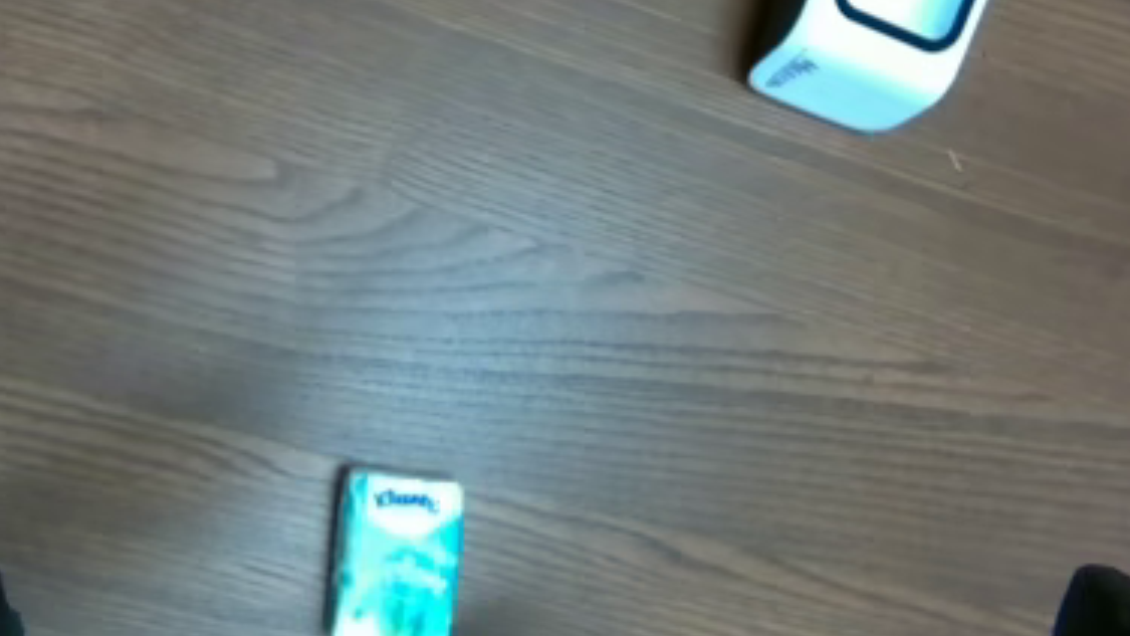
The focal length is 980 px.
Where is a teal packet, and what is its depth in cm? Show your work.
Position in the image: (399, 547)
Edge pixels: (335, 557), (458, 567)
Span in pixels = sqrt((458 - 335)^2 + (567 - 557)^2) = 123 px
Real span: about 5.3 cm
Depth = focal length * real span / span in pixels = 980 * 5.3 / 123 = 42.2 cm
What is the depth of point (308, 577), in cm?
43.5
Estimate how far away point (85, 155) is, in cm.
42.8
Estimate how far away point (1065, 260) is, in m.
0.561
